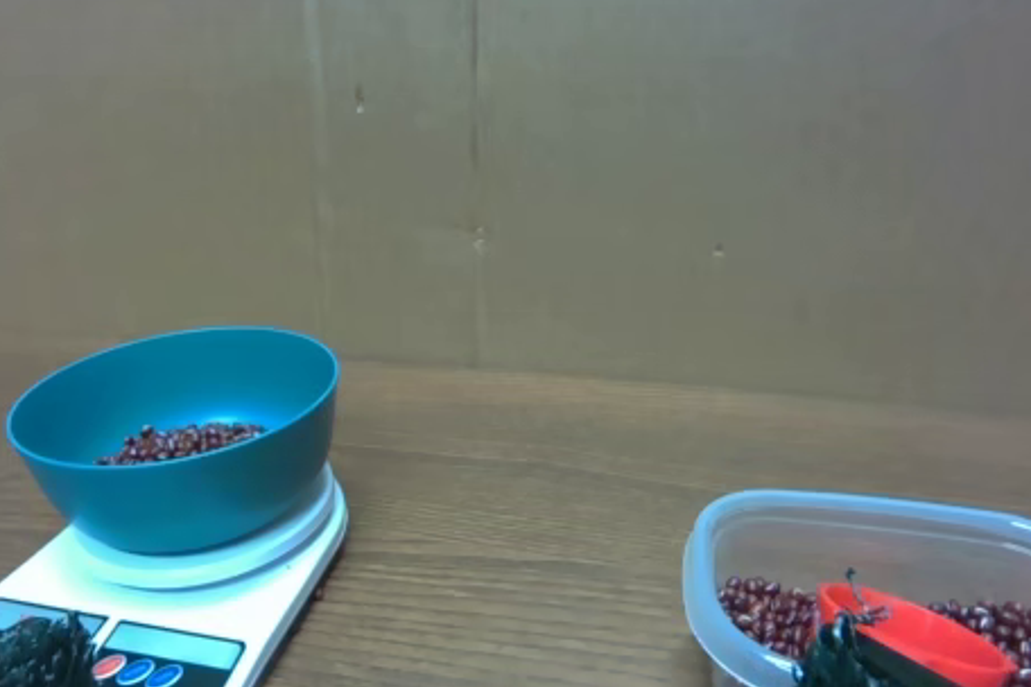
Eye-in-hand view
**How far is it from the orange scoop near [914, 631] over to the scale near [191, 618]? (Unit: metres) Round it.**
Approximately 0.31 m.

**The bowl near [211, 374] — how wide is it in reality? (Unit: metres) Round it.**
Approximately 0.14 m.

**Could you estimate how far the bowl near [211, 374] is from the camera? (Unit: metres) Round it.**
Approximately 0.46 m.

